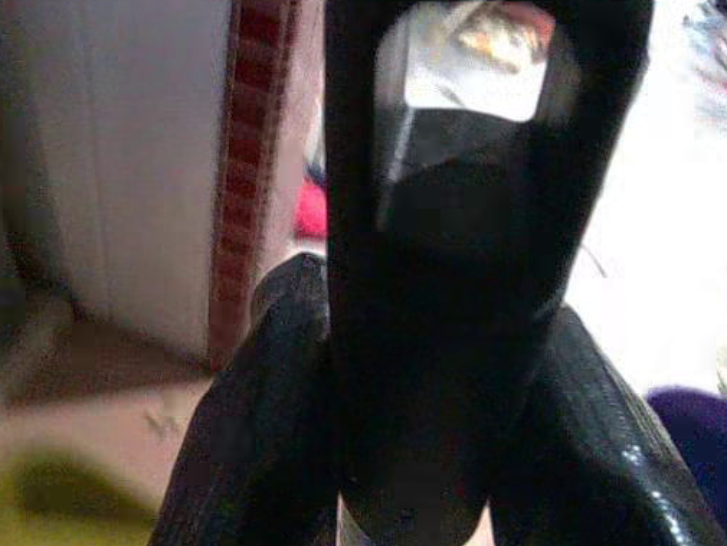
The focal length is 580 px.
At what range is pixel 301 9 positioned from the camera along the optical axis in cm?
53.3

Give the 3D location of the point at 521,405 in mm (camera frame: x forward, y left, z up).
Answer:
(64, -17, -14)

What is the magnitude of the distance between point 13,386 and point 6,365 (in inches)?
1.50

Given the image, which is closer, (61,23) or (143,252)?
(61,23)

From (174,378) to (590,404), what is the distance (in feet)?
3.069

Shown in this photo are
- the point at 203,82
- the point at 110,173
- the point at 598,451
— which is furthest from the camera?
the point at 110,173

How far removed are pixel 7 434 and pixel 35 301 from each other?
0.193 meters

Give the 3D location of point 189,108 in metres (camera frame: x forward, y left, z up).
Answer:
(0.635, 0.193, 0.181)

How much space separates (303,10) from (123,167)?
1.104ft

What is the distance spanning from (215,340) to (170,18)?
488 millimetres

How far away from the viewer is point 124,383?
2.953 ft

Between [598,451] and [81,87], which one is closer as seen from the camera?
[598,451]

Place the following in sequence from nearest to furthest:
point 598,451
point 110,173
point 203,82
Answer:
point 598,451, point 203,82, point 110,173

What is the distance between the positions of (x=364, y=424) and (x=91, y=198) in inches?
32.50

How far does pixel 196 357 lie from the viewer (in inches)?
37.35

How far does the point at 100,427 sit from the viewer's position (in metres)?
0.852

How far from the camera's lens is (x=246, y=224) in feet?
2.361

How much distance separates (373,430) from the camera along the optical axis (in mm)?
64

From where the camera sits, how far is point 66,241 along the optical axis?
0.863 metres

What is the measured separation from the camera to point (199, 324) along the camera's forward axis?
0.887m

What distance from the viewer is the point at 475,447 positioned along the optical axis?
66 mm

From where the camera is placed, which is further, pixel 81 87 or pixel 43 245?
pixel 43 245

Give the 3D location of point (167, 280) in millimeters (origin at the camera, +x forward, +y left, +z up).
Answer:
(844, 284, -10)
